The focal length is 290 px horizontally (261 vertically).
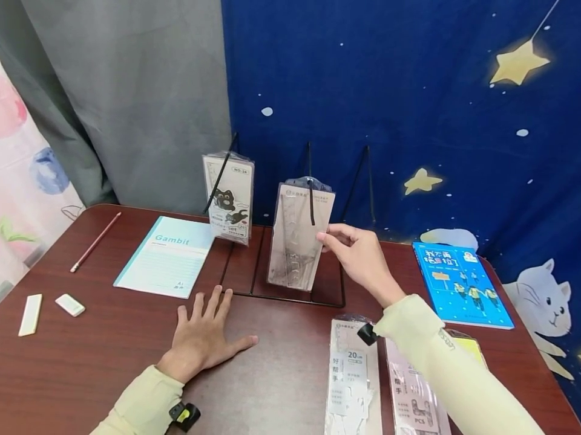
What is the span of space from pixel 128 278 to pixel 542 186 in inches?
32.42

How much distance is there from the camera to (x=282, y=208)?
447mm

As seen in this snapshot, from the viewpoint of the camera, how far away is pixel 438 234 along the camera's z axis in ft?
2.33

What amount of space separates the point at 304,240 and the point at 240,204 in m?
0.14

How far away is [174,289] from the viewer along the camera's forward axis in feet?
1.78

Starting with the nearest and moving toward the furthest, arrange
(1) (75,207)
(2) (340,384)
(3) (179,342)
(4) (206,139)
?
(3) (179,342) → (2) (340,384) → (4) (206,139) → (1) (75,207)

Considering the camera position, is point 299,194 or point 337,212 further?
point 337,212

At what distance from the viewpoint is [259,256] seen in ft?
2.10

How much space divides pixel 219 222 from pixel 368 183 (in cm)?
31.2

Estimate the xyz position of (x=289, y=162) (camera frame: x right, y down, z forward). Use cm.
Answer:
(-0.3, -11.7, 54.4)

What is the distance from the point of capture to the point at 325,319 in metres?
0.55

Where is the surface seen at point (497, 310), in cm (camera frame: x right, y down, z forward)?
(42.9, 21.5, 60.2)

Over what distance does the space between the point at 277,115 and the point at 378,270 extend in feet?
1.06

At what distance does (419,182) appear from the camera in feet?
1.91

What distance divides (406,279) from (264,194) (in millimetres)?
435

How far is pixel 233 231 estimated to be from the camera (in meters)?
0.57

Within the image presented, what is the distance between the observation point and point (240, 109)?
0.48 meters

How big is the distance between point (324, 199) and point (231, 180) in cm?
16.6

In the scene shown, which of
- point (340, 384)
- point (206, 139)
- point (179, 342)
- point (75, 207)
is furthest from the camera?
point (75, 207)

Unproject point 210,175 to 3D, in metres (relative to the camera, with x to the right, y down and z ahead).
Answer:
(-0.134, -0.078, 0.476)

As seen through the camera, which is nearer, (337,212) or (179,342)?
(179,342)

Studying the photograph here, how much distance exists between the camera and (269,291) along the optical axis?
57.6 centimetres

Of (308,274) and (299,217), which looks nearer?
(299,217)
